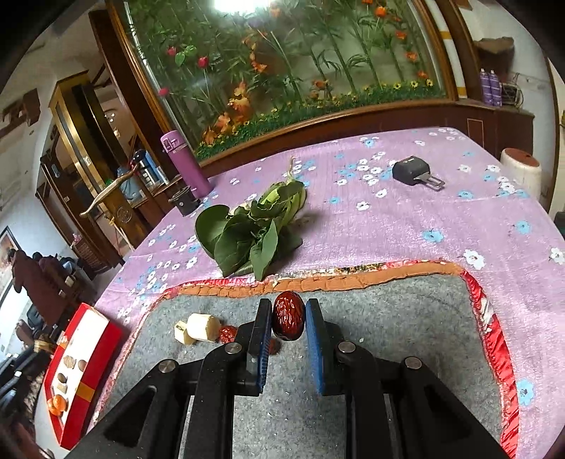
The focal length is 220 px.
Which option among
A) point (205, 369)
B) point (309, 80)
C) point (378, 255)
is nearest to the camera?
point (205, 369)

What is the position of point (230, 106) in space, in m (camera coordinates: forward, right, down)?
(1.091, -0.330, -0.884)

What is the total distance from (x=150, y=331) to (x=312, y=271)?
0.736 feet

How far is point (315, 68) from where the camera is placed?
892 mm

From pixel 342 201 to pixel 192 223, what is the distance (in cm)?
34.4

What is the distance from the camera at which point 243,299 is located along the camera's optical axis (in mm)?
222

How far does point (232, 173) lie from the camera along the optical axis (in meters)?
0.653

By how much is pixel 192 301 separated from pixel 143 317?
0.405ft

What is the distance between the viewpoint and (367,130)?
1.003 metres

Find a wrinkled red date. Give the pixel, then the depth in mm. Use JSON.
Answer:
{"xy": [289, 320], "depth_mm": 110}

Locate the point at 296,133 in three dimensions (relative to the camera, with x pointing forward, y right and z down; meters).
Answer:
(1.113, 0.069, -0.669)

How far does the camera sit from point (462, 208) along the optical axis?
19.7 centimetres

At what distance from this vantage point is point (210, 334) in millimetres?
186

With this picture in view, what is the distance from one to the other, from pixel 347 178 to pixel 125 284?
0.513m

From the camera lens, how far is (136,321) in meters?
0.282

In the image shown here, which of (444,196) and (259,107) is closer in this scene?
(444,196)

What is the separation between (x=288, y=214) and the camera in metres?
0.303

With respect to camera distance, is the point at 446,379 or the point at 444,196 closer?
the point at 446,379
